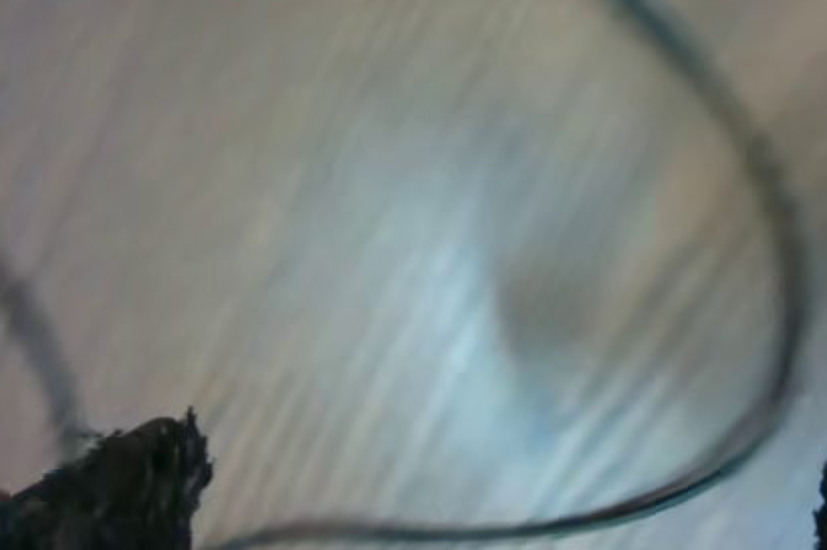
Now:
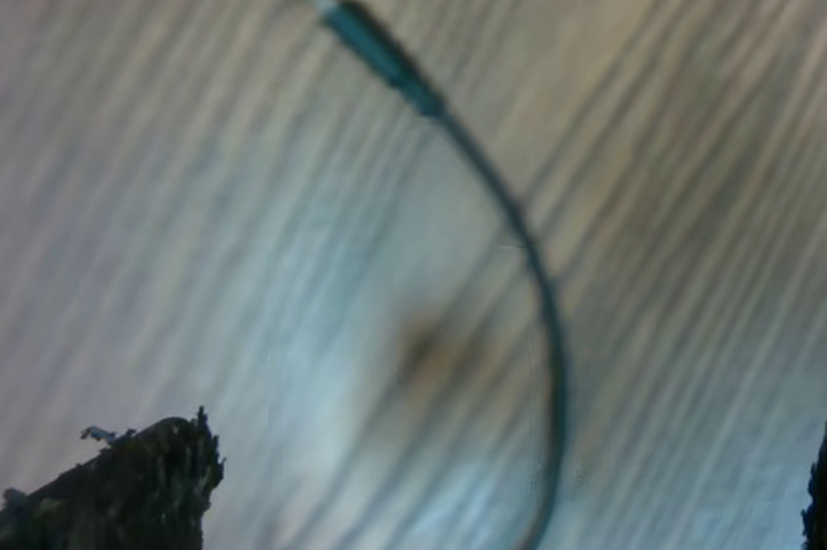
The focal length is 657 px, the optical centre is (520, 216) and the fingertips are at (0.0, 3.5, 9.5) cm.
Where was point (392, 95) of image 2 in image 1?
[645, 51]
